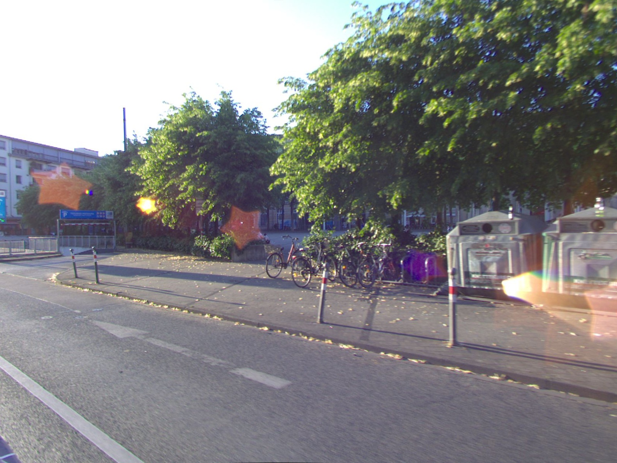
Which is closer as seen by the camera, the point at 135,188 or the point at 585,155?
the point at 585,155

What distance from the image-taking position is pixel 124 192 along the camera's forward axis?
2603 centimetres

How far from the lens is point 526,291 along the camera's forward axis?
6.93m

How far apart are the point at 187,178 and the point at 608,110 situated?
47.2 ft

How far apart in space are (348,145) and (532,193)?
4814mm

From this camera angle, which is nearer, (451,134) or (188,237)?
(451,134)

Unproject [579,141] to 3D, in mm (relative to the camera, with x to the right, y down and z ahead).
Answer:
(5459, -1772, 8190)

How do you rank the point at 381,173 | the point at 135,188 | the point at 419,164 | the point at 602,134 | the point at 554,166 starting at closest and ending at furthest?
the point at 602,134 → the point at 554,166 → the point at 419,164 → the point at 381,173 → the point at 135,188

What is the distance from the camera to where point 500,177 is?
824 centimetres

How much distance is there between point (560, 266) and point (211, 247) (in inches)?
497

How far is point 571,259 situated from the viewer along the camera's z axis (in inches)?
252

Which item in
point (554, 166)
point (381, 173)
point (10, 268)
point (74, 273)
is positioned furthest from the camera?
point (10, 268)

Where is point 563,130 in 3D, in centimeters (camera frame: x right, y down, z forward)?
(499, -193, 795)

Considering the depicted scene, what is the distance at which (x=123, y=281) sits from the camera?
11.3 m

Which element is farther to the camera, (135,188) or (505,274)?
(135,188)

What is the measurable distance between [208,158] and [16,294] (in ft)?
30.8

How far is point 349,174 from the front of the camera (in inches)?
404

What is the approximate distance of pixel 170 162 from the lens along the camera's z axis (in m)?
17.4

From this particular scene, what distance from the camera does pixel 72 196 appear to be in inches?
1530

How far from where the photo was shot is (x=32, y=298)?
8.57m

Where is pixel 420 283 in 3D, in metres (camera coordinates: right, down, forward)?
(2.51, 1.14, 8.94)

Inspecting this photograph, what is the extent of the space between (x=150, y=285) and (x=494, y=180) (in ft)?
30.5

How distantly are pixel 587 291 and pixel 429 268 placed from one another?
11.2 feet
